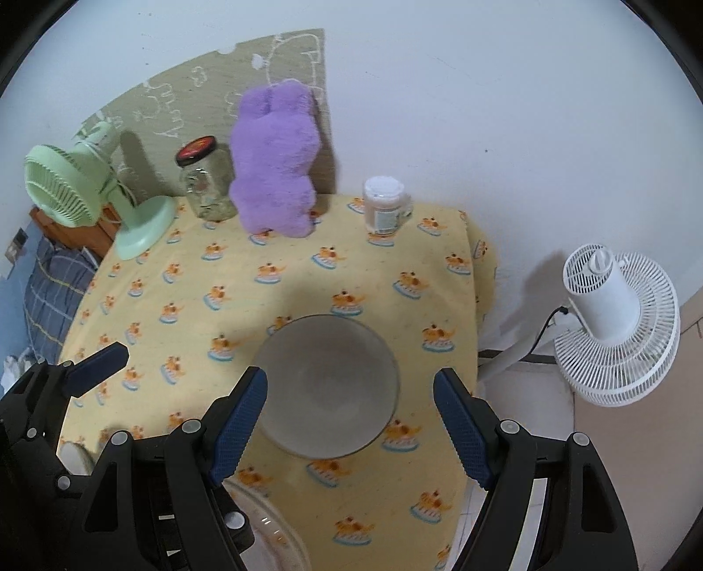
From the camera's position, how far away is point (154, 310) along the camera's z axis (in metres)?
0.337

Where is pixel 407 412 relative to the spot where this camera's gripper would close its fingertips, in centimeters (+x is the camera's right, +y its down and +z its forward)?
(5.9, 7.9, 13.1)

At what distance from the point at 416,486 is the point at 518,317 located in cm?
61.8

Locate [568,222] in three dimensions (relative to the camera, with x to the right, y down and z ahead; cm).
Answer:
(40.1, -14.3, 35.9)

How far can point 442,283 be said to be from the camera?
333mm

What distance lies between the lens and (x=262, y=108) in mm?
281

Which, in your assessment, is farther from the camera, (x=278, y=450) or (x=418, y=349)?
(x=418, y=349)

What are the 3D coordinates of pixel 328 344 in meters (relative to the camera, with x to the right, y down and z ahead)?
(-0.019, 0.040, 0.249)

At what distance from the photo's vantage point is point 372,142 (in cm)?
34.6

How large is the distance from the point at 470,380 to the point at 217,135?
521 mm

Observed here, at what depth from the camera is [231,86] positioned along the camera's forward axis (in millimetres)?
276

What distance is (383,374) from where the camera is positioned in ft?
0.737

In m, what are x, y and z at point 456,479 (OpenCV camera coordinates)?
(0.111, 0.185, 0.219)

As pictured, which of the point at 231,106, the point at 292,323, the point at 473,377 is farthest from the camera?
the point at 231,106

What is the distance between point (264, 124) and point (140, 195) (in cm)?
46.9

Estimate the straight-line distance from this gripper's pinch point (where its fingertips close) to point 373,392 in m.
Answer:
0.110

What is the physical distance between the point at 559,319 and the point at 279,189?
1.587 feet

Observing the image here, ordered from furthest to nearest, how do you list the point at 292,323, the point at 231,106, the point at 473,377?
the point at 231,106 > the point at 473,377 > the point at 292,323

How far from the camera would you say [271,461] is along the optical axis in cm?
23.9

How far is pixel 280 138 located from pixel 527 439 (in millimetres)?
353

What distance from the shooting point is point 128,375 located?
0.286 m

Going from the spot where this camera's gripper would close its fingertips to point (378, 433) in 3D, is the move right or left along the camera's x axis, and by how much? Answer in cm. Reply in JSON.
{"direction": "right", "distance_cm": 2.1}

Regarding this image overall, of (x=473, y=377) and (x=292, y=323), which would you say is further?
(x=473, y=377)

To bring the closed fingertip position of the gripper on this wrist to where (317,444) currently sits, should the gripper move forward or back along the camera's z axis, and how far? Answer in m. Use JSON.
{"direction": "forward", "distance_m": 0.066}

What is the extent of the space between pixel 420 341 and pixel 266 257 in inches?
9.33

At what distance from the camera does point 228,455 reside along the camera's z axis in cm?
7.1

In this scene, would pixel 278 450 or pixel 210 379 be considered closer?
pixel 278 450
